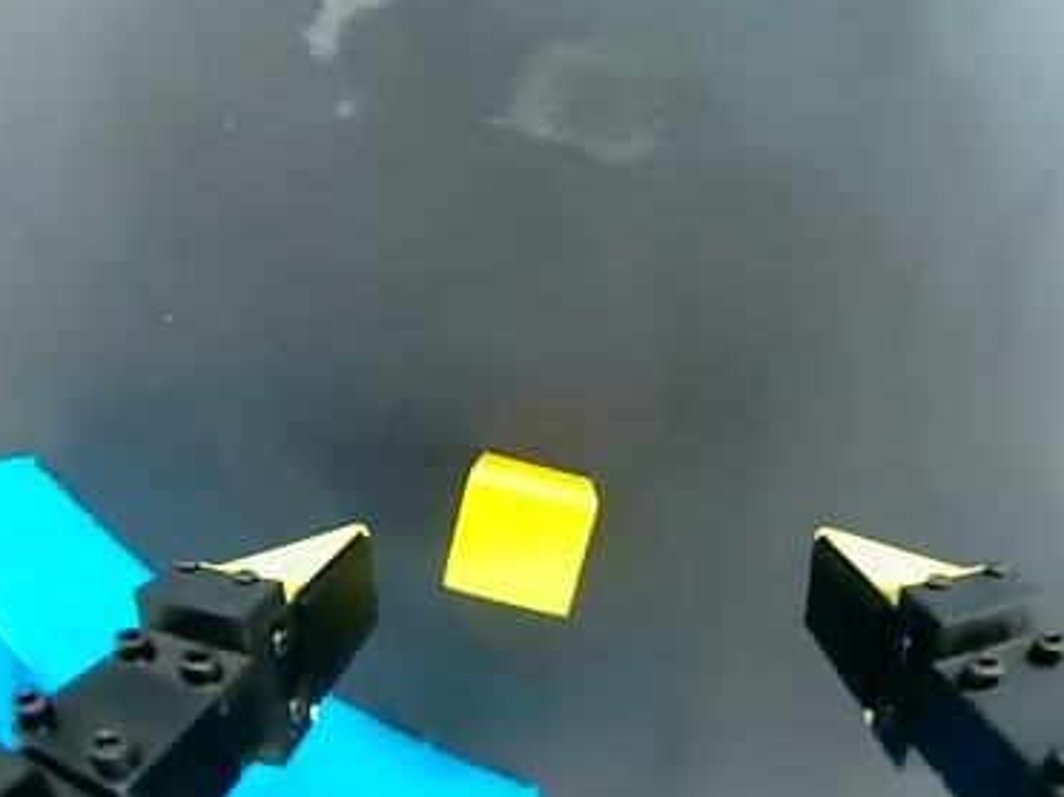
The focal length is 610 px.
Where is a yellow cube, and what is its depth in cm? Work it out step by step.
Pixel: (526, 514)
Endpoints: (460, 519), (585, 550)
Size in pixels = √((585 − 460)² + (550 − 519)²) = 129 px
Actual size ≈ 3.0 cm
Depth = focal length × actual size ÷ size in pixels = 610 × 3.0 ÷ 129 = 14.2 cm
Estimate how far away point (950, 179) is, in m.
0.17
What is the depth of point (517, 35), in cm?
16.9
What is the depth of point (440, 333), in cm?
16.2
